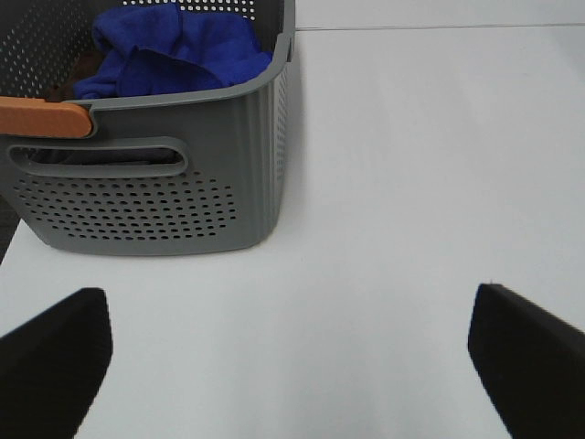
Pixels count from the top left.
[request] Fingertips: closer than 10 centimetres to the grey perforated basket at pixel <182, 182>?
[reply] no
